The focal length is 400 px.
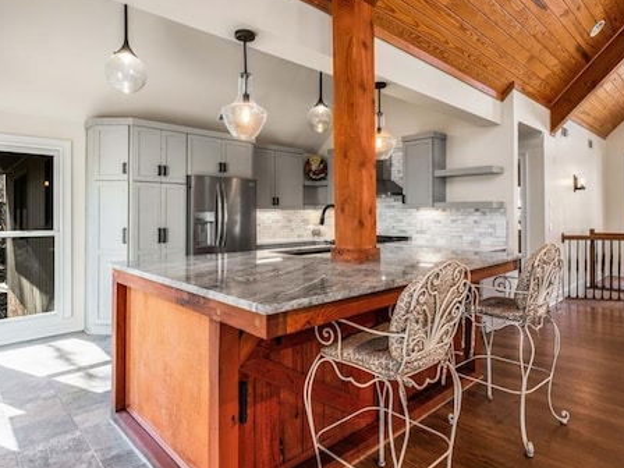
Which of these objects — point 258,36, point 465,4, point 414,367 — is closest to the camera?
point 414,367

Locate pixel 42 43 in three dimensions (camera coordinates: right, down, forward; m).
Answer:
(-2.37, -1.68, 3.53)

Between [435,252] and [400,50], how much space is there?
5.57ft

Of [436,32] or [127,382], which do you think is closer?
[127,382]

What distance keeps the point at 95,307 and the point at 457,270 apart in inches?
169

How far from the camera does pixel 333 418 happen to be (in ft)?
7.39

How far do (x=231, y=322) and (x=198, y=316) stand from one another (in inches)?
16.6

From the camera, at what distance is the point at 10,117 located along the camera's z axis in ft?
14.0

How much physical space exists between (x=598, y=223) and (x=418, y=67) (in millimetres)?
6387

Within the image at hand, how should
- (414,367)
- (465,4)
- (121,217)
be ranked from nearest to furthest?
(414,367) → (465,4) → (121,217)

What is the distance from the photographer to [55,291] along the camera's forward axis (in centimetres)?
466

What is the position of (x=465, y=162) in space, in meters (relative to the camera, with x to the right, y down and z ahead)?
(1.90, -0.89, 4.83)

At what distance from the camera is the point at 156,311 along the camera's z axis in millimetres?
2262

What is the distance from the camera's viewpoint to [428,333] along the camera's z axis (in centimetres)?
160

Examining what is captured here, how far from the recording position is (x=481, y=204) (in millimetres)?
4446

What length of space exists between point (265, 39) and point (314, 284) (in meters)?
1.66

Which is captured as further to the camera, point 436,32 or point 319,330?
point 436,32

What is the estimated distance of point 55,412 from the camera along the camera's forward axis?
2.81 metres

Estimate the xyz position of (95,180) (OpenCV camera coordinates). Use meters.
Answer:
(-2.43, -0.62, 4.59)

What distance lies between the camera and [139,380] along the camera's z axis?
2.47 m

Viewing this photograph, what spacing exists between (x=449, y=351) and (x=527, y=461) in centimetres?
80

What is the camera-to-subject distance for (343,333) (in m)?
2.23

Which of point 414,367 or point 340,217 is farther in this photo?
point 340,217
